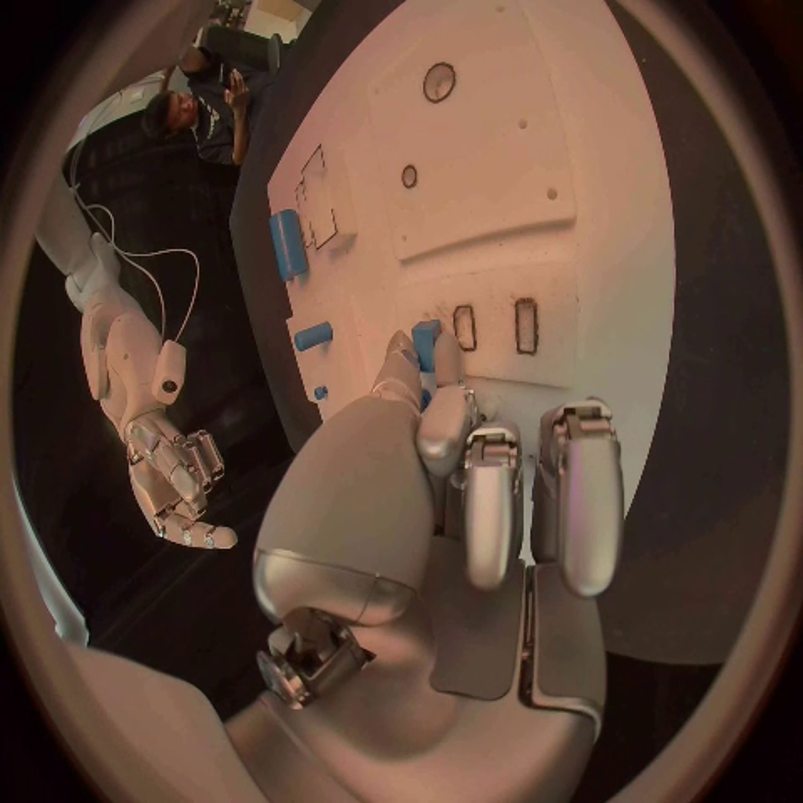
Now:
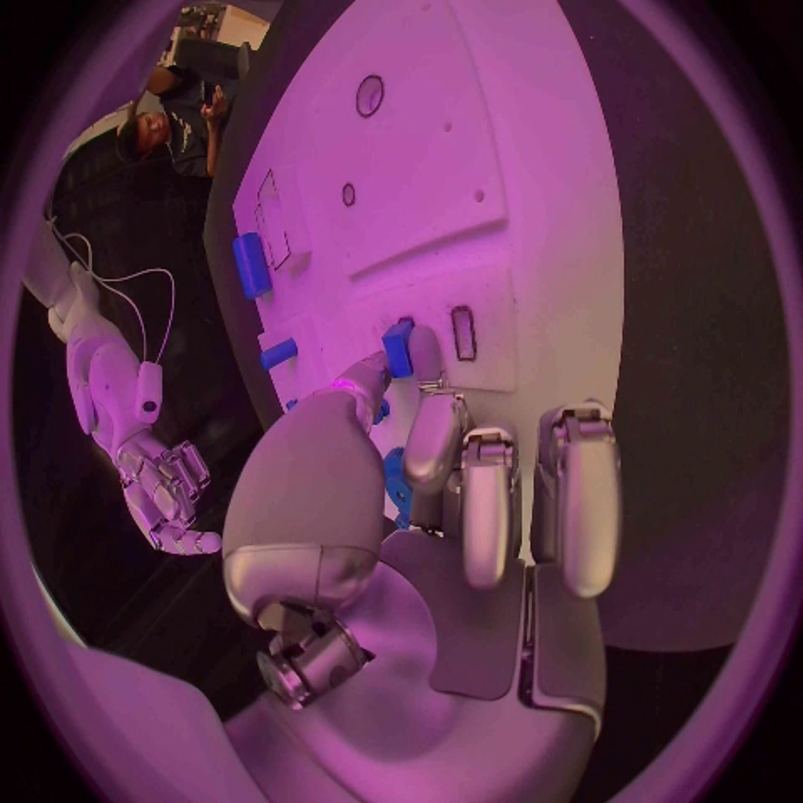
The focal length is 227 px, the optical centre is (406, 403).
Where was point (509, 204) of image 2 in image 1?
[577, 205]
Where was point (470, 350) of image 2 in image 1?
[531, 343]
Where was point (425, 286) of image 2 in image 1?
[490, 275]
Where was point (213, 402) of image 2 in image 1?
[229, 388]
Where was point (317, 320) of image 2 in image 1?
[357, 305]
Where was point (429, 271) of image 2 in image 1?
[492, 261]
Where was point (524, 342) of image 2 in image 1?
[583, 339]
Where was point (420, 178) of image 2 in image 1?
[491, 168]
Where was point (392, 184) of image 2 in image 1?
[460, 171]
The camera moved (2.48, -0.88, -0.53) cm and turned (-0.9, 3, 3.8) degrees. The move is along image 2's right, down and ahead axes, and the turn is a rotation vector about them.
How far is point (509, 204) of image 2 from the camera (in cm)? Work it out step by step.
Same point in image 1: (577, 205)
Lens distortion: too large to triangulate
Depth ~ 8.0 cm
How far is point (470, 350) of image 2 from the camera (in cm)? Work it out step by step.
Same point in image 1: (531, 343)
Lens distortion: too large to triangulate
Depth ~ 11.6 cm
